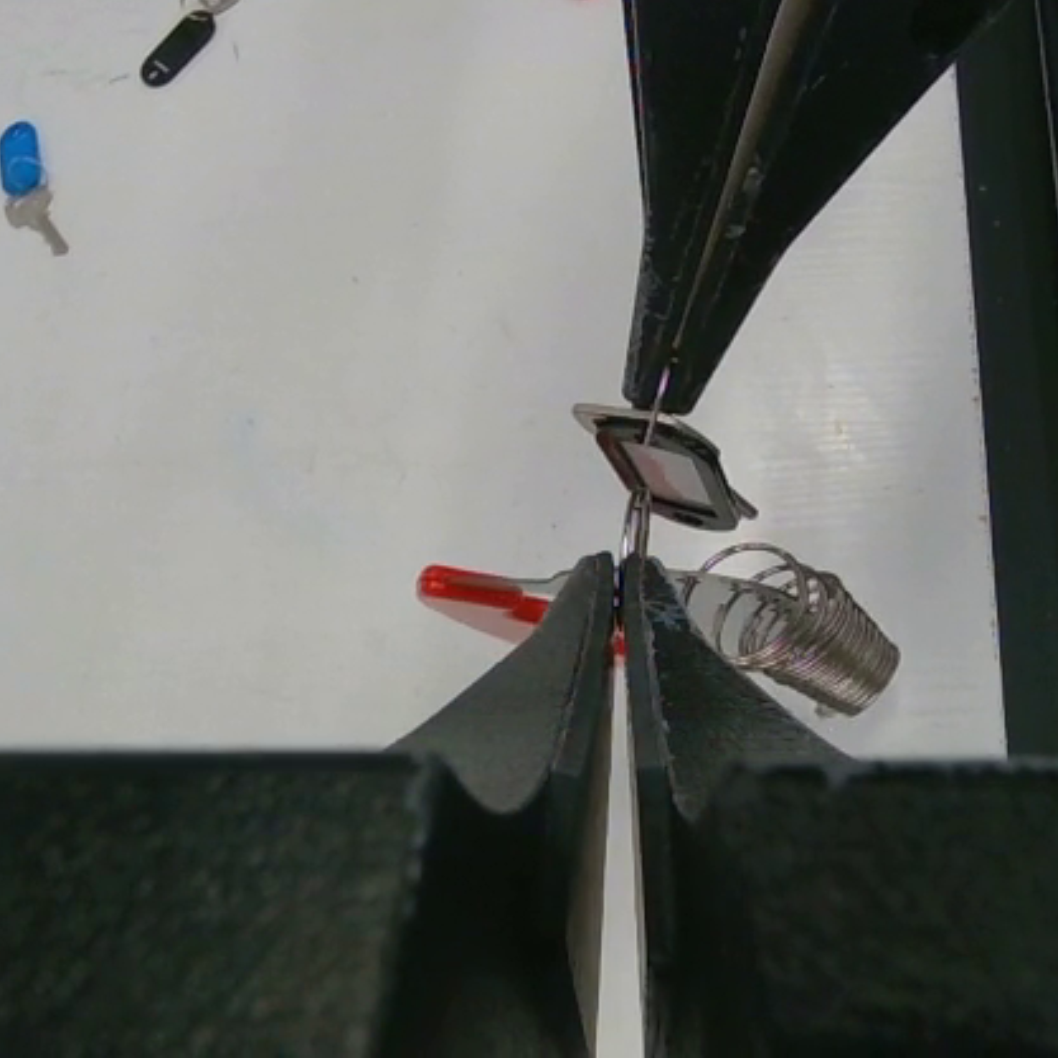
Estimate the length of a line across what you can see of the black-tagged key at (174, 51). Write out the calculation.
Actual size ≈ 4.8 cm
Edge pixels: (145, 81), (211, 15)
Size in the image = √((211 - 145)² + (81 - 15)²) = 93 px
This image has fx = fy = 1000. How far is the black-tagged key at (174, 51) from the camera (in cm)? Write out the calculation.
Depth = focal length × actual size / size in the image = 1000 × 4.8 / 93 = 51.6 cm
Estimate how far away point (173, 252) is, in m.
0.467
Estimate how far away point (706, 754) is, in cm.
7.8
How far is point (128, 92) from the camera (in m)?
0.507
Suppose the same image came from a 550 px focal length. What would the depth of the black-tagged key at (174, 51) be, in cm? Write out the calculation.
Depth = focal length × actual size / size in the image = 550 × 4.8 / 93 = 28.4 cm
